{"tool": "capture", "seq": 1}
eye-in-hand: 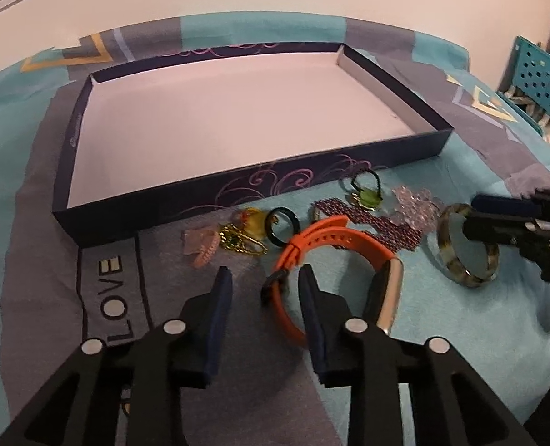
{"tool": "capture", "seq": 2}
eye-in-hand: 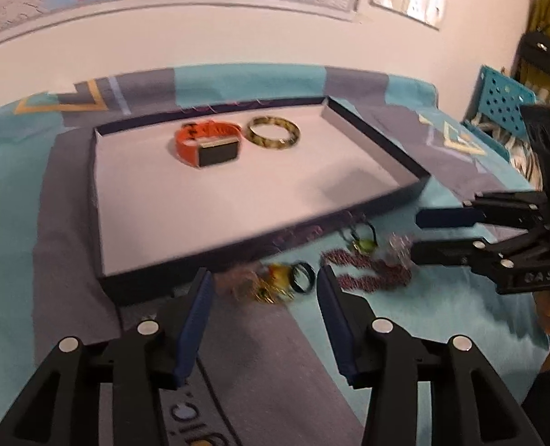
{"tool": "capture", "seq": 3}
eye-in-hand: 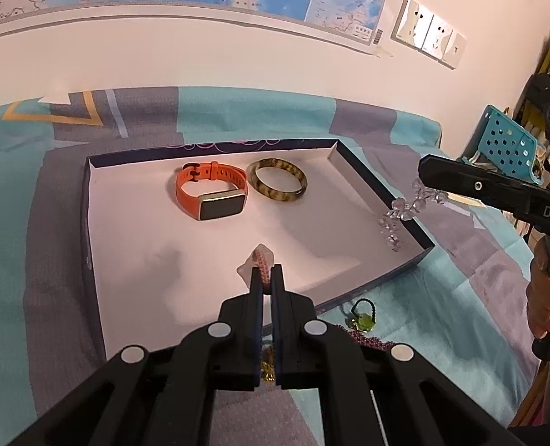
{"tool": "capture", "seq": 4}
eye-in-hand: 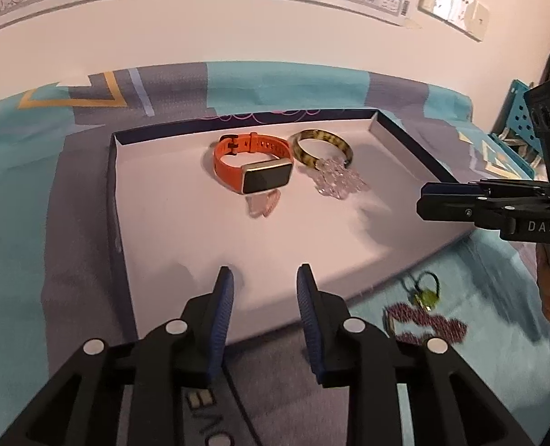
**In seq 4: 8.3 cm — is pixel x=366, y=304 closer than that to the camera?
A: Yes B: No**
B

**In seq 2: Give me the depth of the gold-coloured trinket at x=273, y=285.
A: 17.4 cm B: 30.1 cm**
A

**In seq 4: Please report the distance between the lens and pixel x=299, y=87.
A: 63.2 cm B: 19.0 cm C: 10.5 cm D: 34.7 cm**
D

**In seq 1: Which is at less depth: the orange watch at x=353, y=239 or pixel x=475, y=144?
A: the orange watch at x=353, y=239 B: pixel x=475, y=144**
A

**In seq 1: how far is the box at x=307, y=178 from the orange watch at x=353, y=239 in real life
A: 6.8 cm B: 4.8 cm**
B

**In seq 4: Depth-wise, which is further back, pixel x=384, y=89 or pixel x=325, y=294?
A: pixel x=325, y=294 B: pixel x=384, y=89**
B

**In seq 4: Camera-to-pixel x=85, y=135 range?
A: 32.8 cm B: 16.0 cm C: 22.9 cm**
C

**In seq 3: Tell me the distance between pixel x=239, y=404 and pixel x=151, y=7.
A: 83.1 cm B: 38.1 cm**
B

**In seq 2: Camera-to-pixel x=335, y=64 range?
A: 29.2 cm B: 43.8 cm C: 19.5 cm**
B

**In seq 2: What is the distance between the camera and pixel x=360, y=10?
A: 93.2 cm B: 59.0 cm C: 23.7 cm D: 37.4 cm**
D

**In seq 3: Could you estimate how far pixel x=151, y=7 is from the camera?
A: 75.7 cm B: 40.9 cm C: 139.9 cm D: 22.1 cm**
D

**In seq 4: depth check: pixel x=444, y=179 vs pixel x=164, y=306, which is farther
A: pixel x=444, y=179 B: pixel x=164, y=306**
A

